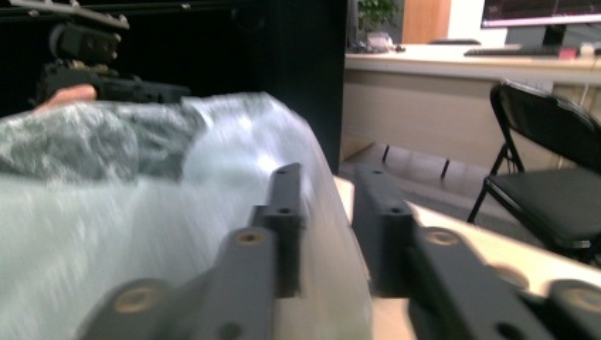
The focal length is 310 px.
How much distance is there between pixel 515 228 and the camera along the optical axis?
1.470m

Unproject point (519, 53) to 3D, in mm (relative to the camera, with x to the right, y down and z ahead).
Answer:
(978, -515, 1359)

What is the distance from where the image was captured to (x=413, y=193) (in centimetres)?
179.5

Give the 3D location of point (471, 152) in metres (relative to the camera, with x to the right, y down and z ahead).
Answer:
(0.841, -0.081, 1.502)

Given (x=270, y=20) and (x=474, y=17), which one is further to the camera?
(x=474, y=17)

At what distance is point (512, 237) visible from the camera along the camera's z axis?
1.420 metres

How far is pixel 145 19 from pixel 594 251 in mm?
1672

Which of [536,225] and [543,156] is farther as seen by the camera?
[543,156]

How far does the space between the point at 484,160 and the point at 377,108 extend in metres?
0.618

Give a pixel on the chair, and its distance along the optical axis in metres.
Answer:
(553,186), 0.996 metres

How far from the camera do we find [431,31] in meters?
3.891

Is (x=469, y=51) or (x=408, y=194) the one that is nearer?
(x=469, y=51)

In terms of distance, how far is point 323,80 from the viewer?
1.551 meters

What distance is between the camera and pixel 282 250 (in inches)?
3.02

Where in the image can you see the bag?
(143, 234)

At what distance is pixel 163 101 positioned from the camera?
28.0 centimetres

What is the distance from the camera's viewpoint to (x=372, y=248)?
0.280 feet

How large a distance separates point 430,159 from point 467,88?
0.801m

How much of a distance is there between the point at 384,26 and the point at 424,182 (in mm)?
3180
